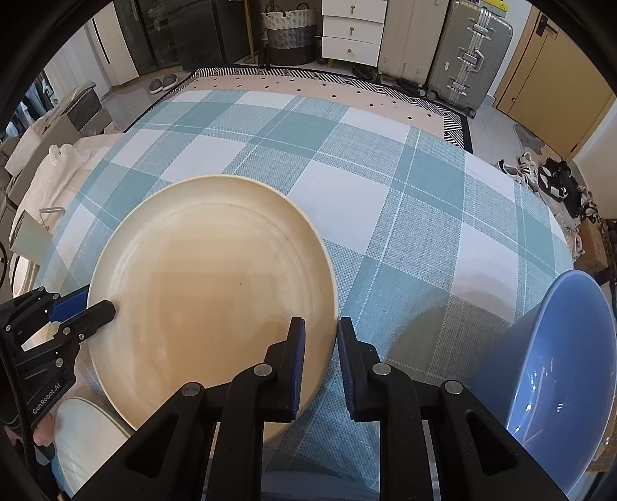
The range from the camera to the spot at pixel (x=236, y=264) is 170 mm.
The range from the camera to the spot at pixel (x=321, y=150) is 225 mm.
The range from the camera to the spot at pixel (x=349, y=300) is 173 mm.
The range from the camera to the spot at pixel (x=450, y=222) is 200 mm.
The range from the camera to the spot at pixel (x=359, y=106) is 1016 mm.
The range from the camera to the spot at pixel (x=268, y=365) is 78 mm.
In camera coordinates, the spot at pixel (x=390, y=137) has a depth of 238 mm.
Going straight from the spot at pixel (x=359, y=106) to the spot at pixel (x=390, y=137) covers 1039 mm.
